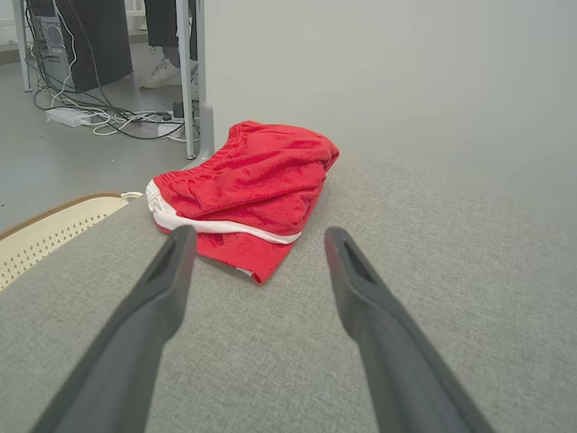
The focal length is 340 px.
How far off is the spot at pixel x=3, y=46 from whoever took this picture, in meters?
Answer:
~2.023 meters
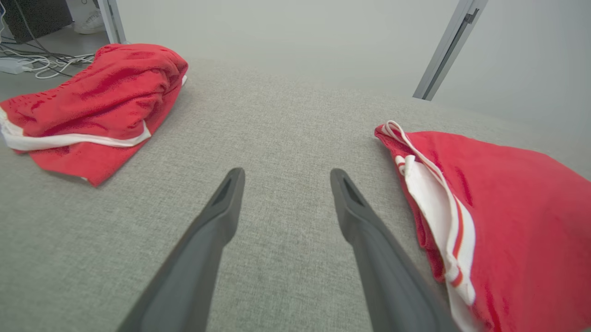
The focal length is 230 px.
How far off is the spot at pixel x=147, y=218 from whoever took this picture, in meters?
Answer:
~0.156 meters
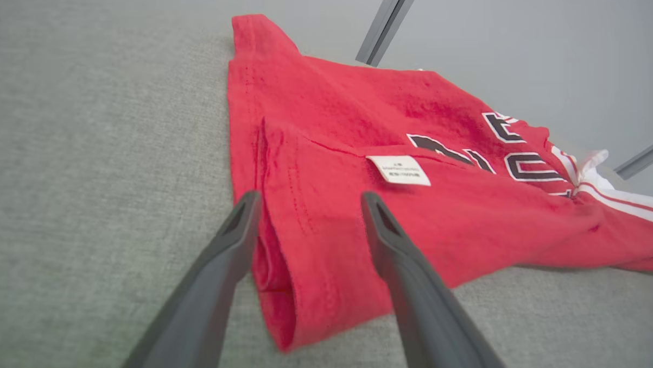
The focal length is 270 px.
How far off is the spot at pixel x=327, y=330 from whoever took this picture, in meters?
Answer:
~0.099 meters
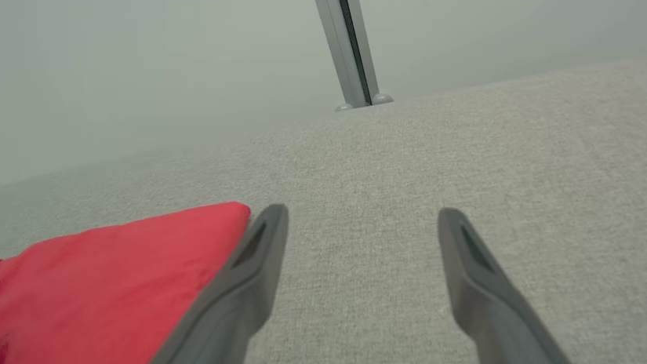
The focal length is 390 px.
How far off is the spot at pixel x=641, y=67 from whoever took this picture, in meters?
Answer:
~0.307 meters
